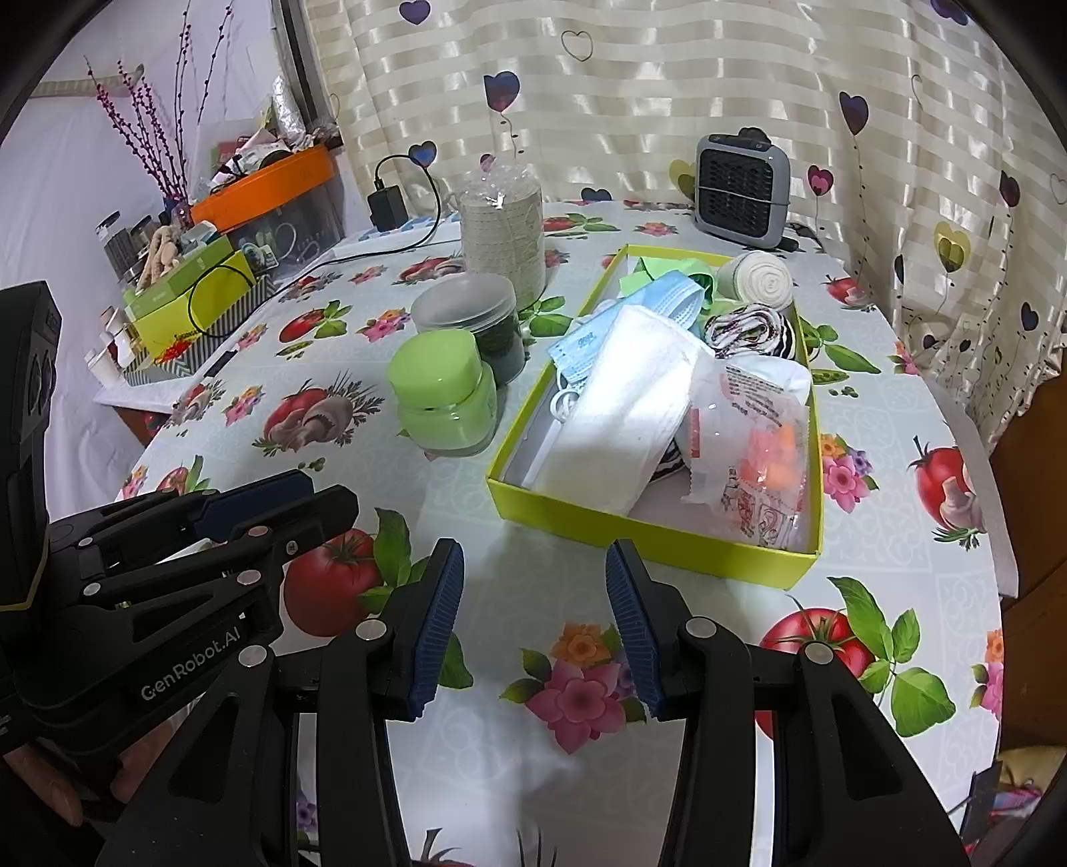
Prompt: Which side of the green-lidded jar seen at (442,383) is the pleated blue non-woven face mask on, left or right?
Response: Right.

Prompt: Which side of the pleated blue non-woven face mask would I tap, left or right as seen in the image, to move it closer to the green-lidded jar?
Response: Right.

